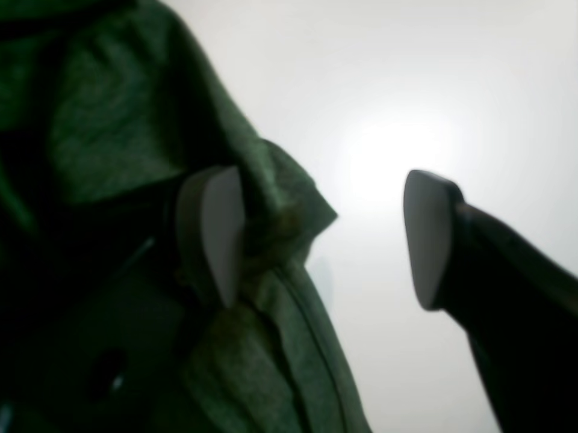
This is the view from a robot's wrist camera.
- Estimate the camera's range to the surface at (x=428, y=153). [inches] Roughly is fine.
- 7 in
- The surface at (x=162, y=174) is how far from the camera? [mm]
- 114 mm
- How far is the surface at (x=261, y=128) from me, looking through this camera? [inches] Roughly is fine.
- 5 in
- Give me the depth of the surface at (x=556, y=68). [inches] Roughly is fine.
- 10 in
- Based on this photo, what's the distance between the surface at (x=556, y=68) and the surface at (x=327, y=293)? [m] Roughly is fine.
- 0.28 m
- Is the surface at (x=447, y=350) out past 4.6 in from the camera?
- yep
